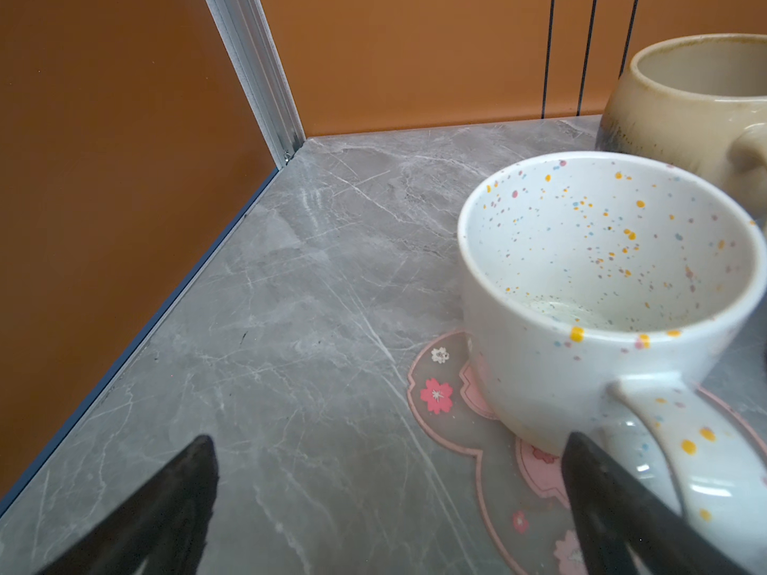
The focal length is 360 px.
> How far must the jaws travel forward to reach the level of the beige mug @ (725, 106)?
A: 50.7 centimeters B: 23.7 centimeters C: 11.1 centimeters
C
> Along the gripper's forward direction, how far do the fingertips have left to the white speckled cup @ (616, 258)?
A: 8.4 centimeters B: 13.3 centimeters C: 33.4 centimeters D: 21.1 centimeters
A
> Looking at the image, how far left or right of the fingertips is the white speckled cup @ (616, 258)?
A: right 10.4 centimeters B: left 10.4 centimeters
A
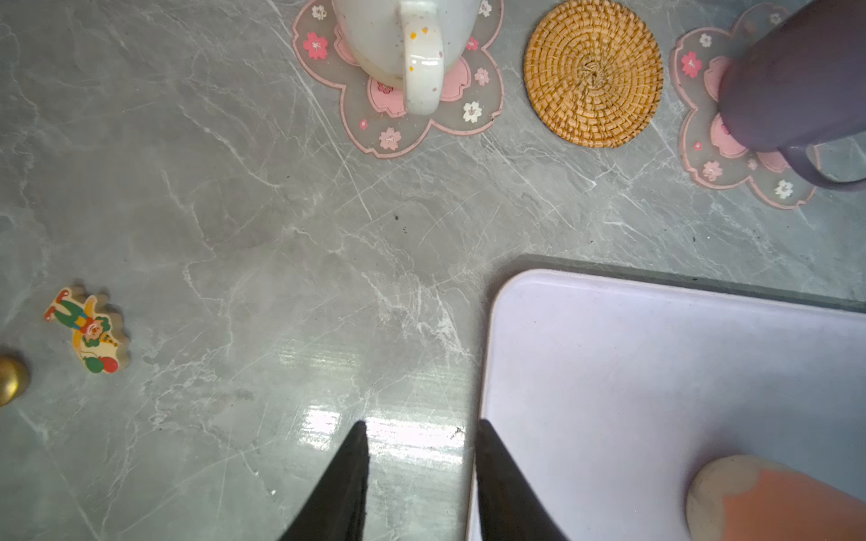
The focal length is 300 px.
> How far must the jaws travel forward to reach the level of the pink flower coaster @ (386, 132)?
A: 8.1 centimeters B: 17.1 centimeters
B
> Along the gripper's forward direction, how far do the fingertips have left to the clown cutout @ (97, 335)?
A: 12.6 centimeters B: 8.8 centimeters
B
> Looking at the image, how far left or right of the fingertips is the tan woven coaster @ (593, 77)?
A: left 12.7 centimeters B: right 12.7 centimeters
B
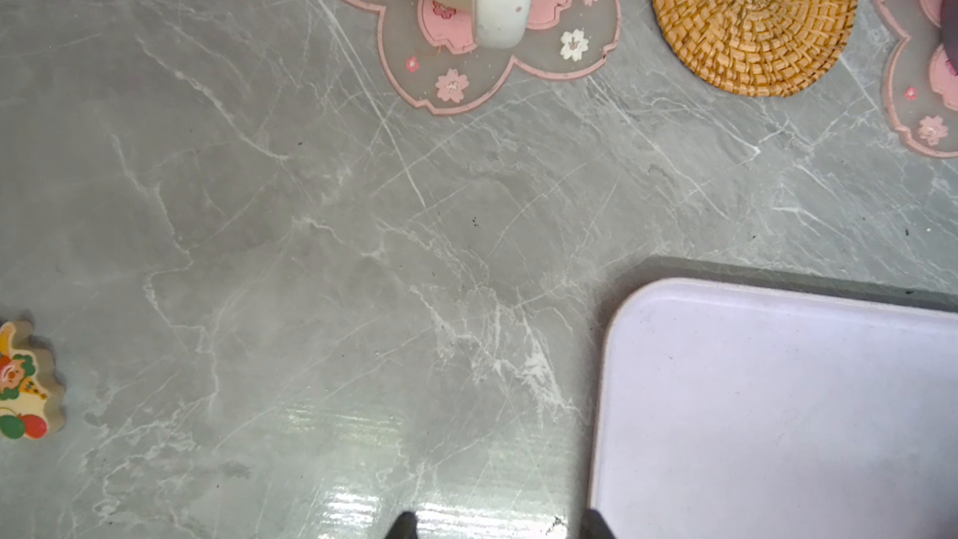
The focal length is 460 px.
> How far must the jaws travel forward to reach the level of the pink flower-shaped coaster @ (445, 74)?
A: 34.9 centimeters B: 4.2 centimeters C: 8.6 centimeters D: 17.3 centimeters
D
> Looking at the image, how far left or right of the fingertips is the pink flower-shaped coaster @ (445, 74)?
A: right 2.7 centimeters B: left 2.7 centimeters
B
